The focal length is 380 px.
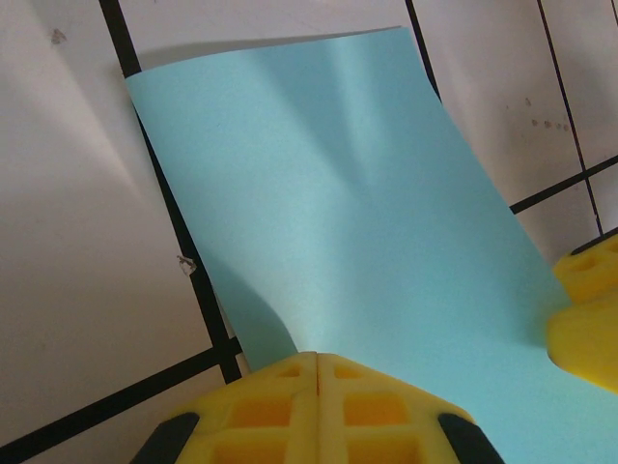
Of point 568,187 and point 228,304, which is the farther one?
point 568,187

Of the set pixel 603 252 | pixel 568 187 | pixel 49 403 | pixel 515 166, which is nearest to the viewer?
pixel 49 403

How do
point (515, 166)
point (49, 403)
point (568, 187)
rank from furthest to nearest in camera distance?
point (568, 187) > point (515, 166) > point (49, 403)

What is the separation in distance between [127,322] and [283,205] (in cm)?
4.4

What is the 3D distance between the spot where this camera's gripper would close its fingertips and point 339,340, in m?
0.012

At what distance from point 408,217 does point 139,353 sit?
0.277ft

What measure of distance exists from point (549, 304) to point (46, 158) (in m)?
0.156

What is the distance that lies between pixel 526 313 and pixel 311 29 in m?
0.128

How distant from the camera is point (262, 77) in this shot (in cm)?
9.8

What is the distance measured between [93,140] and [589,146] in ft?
0.745

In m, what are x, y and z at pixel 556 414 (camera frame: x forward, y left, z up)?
(0.147, -0.097, -0.070)

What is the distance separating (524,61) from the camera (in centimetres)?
17.2

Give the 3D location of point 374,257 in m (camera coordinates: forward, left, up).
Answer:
(0.111, -0.019, -0.007)

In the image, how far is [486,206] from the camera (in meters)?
0.142

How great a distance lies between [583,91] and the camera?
0.201 metres

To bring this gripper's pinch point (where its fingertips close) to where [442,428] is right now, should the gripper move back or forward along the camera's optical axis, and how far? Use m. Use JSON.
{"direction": "back", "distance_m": 0.034}

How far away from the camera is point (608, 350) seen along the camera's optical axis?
10.0 centimetres

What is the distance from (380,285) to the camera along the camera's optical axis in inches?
4.37

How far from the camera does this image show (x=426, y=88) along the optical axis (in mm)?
133

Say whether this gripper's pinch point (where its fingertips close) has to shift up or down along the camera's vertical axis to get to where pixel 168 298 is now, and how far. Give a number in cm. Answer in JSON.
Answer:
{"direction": "up", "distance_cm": 2.1}

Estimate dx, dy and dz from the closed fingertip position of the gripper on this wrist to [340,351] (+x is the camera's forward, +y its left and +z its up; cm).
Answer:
(0.8, -0.7, 0.3)

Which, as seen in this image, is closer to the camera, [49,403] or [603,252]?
[49,403]

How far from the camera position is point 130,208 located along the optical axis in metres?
0.079

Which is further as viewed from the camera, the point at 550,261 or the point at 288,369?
the point at 550,261

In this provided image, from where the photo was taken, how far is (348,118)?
0.112 meters

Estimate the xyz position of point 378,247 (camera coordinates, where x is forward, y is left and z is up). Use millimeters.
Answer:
(112, -21, -4)

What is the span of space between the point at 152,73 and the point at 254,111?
0.025 metres
